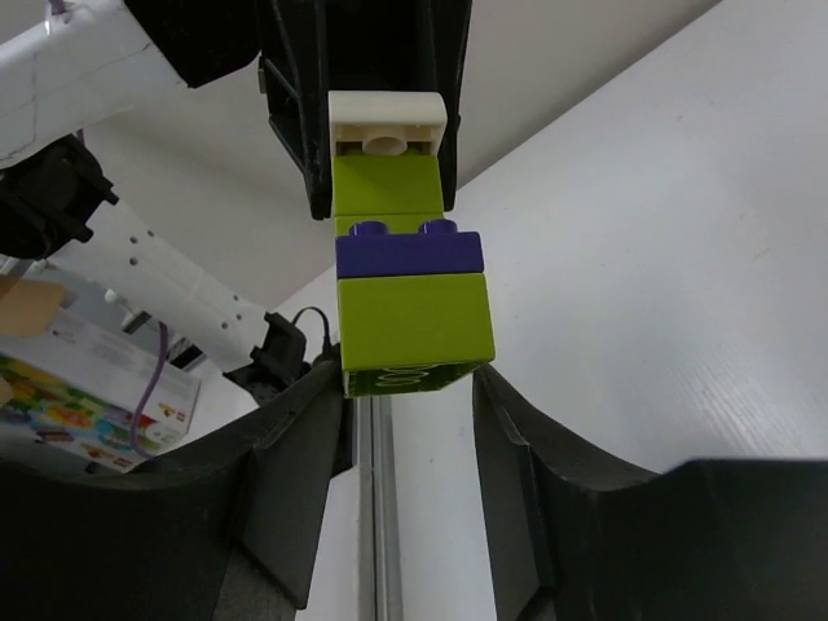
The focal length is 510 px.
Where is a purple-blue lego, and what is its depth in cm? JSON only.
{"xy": [369, 252], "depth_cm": 10.7}
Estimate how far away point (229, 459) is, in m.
0.076
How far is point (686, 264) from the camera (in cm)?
43.6
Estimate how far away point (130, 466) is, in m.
0.901
